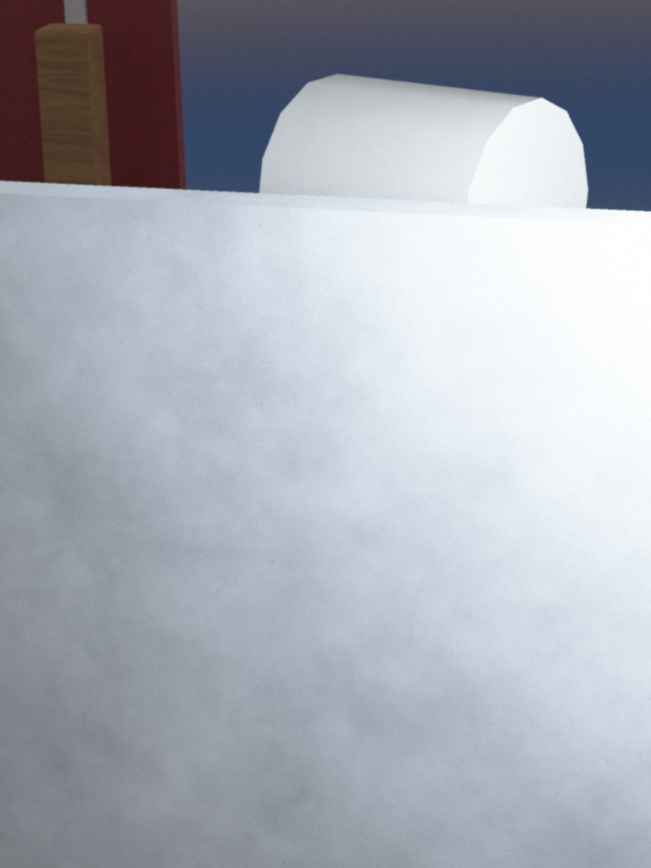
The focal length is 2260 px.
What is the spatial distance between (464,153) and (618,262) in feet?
0.554

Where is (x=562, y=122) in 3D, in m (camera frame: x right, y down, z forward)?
(0.112, -0.147, 1.066)

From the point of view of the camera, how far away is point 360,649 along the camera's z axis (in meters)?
0.961

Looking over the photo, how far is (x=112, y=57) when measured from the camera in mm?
4259

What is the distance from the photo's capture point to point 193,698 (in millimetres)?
994

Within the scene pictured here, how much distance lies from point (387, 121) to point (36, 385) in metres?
0.215

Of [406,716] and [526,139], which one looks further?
[526,139]

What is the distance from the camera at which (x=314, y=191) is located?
1.063 m

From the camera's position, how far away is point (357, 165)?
1048 mm

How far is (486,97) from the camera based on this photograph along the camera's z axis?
105.3cm

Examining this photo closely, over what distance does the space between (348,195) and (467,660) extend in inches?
9.26

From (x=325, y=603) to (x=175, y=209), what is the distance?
0.587ft

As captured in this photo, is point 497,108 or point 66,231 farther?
point 497,108

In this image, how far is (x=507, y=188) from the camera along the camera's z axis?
1.037 metres

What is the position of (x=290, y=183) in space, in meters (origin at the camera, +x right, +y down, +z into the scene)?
(-0.017, -0.119, 1.070)

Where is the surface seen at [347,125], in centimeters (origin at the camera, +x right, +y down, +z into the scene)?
(1.0, -14.5, 106.0)

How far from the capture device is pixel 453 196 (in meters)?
1.017

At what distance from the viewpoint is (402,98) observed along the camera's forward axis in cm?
106.1

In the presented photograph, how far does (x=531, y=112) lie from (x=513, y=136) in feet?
0.059

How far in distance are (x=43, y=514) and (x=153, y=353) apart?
0.314 ft
